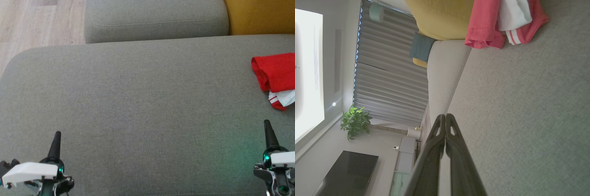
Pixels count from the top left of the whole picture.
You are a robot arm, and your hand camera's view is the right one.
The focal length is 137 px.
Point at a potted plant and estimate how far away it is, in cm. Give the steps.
Position in the image: (355, 121)
Edge pixels: (348, 111), (363, 133)
Size in the image = sqrt((363 - 348)^2 + (133 - 111)^2) = 27 px
Actual size ≈ 64.2 cm
Distance = focal length * actual size / size in the image = 137 * 64.2 / 27 = 325.8 cm
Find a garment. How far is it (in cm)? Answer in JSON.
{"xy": [488, 22], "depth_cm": 17.5}
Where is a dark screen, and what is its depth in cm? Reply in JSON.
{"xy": [347, 174], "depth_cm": 238.9}
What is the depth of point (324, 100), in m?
3.128
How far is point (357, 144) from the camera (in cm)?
308.6
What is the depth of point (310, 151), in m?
2.609
